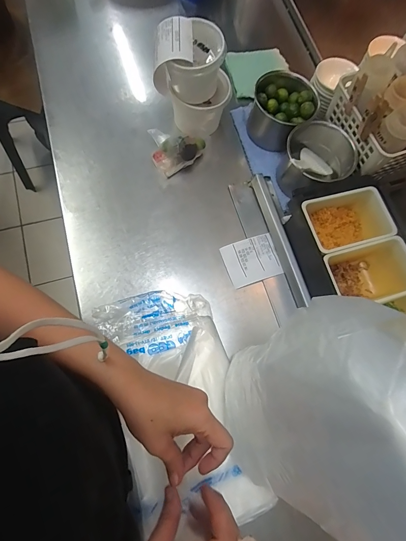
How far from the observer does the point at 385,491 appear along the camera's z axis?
0.575 feet

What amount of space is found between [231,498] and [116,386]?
25.8 cm

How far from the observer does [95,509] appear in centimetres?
26.5

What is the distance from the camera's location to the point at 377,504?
181 millimetres

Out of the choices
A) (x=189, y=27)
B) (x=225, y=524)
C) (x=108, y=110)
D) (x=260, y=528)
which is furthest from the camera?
(x=108, y=110)

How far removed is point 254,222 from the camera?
1.738ft

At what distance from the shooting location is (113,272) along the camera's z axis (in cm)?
48.5

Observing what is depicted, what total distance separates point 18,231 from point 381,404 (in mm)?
1551

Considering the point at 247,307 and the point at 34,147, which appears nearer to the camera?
the point at 247,307

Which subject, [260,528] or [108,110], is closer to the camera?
[260,528]

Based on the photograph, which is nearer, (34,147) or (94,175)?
(94,175)

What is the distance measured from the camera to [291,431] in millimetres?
253

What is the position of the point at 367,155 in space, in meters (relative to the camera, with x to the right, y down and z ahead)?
(0.271, -0.191, 0.487)

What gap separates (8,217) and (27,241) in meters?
0.239

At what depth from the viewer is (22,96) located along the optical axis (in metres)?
1.018

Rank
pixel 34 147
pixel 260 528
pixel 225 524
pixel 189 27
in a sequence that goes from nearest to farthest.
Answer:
pixel 225 524
pixel 260 528
pixel 189 27
pixel 34 147

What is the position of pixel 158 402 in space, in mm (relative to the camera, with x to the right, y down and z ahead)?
(-42, 126, 282)

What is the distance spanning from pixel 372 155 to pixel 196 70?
308 mm

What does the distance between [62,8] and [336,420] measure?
96.6 cm

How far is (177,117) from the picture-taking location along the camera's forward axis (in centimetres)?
55.1

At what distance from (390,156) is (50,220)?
1.369m

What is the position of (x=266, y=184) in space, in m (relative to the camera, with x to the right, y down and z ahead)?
(0.118, -0.161, 0.550)

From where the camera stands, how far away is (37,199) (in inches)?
54.69
